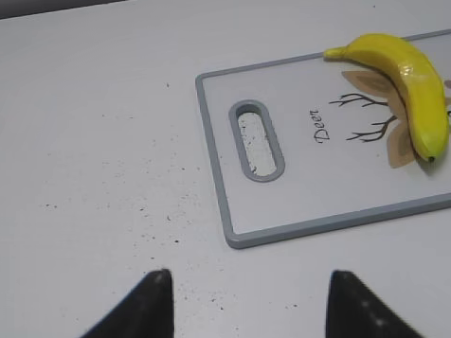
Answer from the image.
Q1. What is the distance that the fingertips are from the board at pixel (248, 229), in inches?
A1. 10.1 in

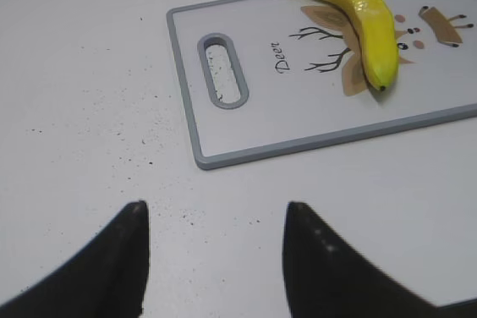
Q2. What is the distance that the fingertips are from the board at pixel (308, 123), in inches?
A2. 11.0 in

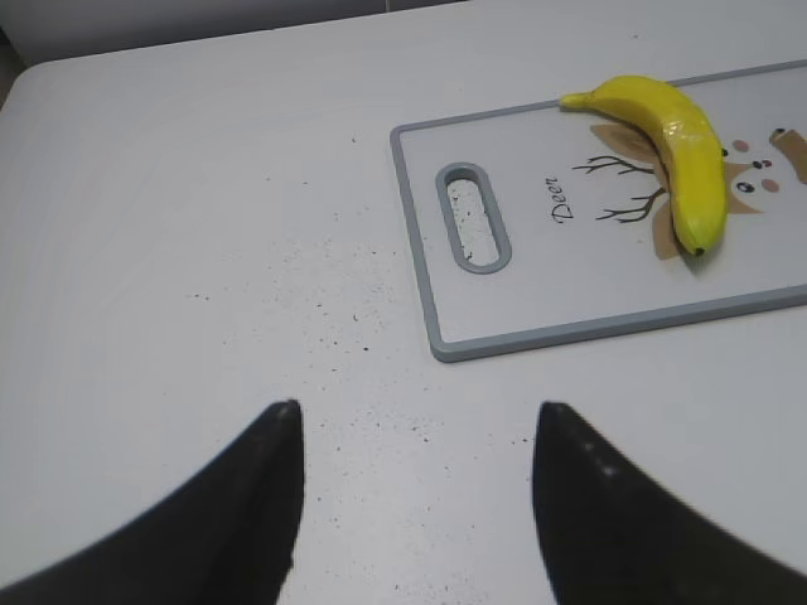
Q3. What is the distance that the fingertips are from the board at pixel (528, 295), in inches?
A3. 11.0 in

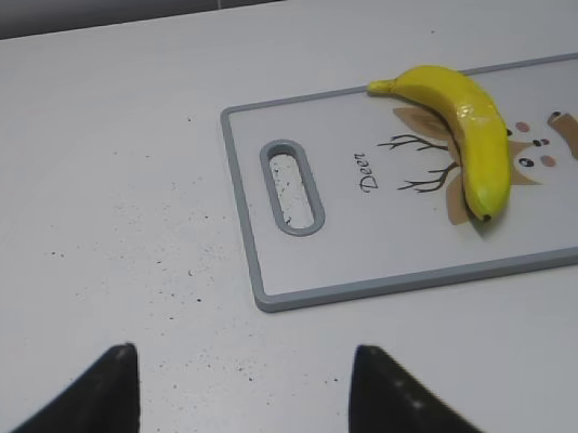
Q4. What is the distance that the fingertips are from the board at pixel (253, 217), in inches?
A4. 11.9 in

